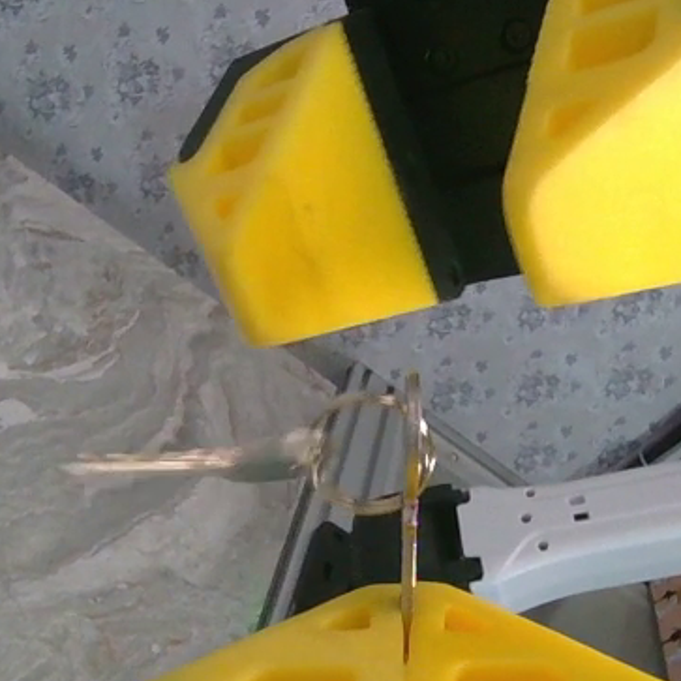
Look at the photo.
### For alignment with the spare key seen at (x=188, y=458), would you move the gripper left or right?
Left.

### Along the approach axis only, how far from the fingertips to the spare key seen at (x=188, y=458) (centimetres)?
About 34.2cm.

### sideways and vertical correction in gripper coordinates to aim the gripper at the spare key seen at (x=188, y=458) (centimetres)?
13.7cm left; 21.3cm down.

